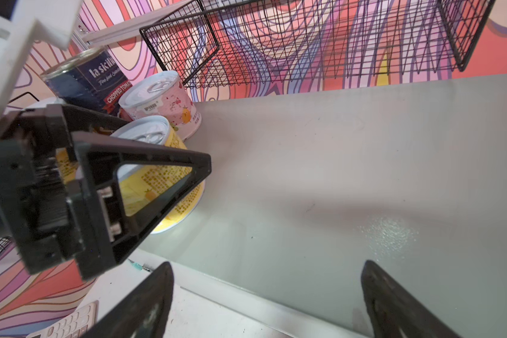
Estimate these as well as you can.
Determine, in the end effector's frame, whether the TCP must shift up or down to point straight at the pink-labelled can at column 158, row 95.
The gripper should go up.
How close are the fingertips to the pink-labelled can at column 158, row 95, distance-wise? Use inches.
The pink-labelled can at column 158, row 95 is 8.1 inches away.
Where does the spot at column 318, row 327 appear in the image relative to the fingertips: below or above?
The spot at column 318, row 327 appears below the fingertips in the image.
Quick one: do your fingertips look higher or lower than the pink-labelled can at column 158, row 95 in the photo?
In the photo, the fingertips appear lower than the pink-labelled can at column 158, row 95.
